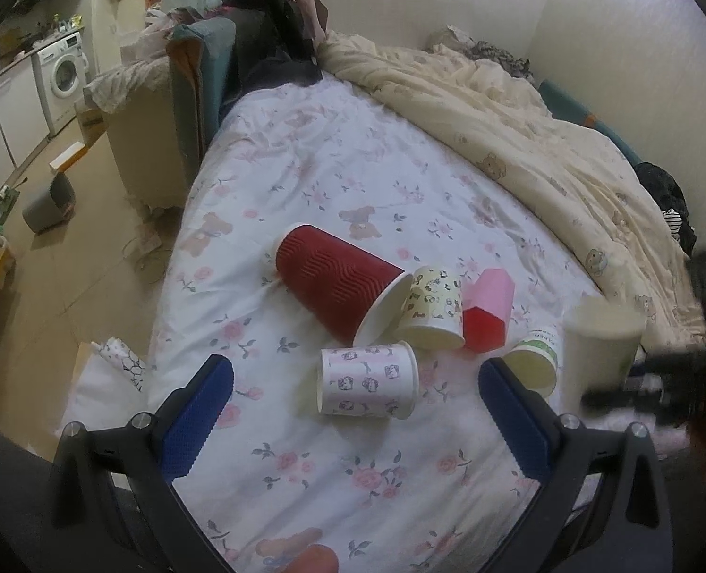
Could you estimate how far the surface at (431,257) is from the camera (cm)? Tell me briefly. -> Depth: 38.5 centimetres.
what is distance of the surface at (287,336) to the camera
Give it in cm. Tell me briefly. -> 27.3 centimetres, roughly.
From where this photo was taken, how far away is the surface at (466,421) (cm)? Tell me briefly. -> Approximately 26.4 centimetres.
What's the camera depth reading for the surface at (570,273) (cm)? Tell me briefly. -> Depth: 42.4 centimetres.
Say the depth of the surface at (445,191). Give it in cm. Tell me briefly. -> Around 48.6 centimetres.
Taking depth into account, what's the distance between the surface at (571,160) and the surface at (466,421) (cm)? Tell me briefly. -> Roughly 81.2 centimetres in a straight line.
Hey, which is nearer the camera, the surface at (571,160) or the surface at (323,39)? Tell me briefly. -> That's the surface at (571,160).
